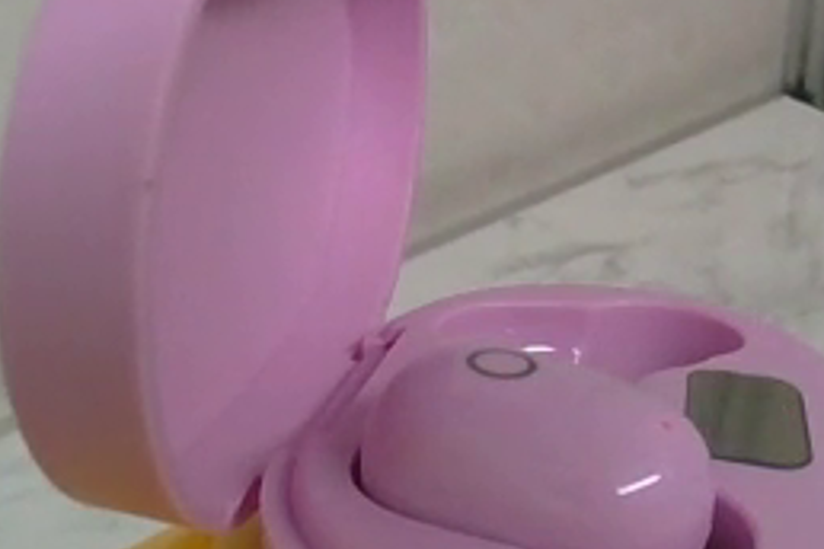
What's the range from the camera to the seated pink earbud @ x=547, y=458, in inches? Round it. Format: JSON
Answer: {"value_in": 3}
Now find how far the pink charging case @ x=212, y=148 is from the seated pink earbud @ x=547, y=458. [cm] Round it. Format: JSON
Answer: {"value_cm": 3}
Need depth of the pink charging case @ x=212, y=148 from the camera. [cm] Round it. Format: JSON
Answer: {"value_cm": 9}
